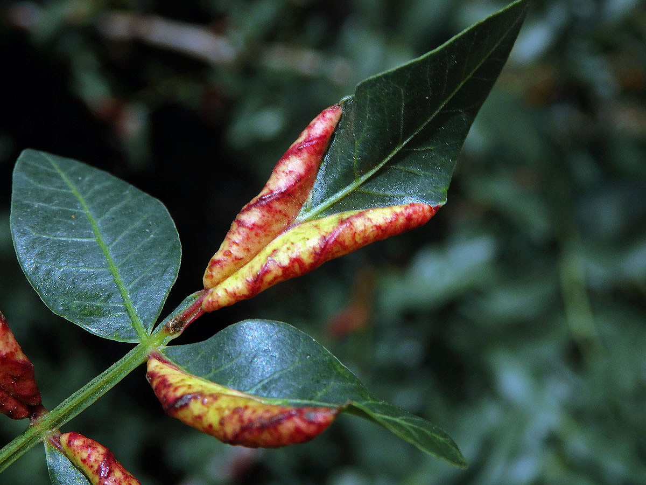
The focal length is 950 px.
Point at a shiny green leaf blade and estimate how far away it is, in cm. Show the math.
Pixel: (300, 377)
Opposite edges: (165, 348), (465, 462)
Span in pixels = √((465 - 165)² + (462 - 348)²) = 321 px
Actual span ≈ 3.9 cm
Distance from the camera = focal length × actual span / span in pixels = 950 × 3.9 / 321 = 11.5 cm
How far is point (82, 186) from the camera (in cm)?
14.0
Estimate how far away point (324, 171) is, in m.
0.128
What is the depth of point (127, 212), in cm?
13.6
